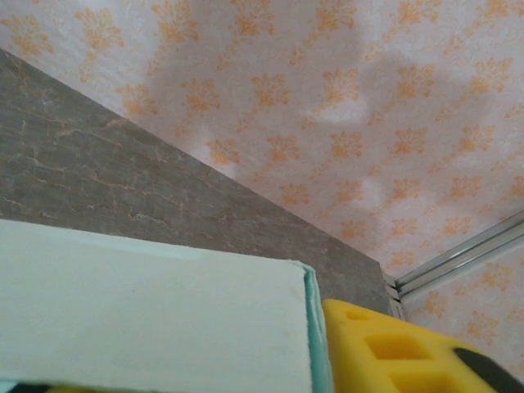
<question>How far is the paper box at <148, 312> from the end effector fingertips?</question>
<answer>0.038 meters</answer>
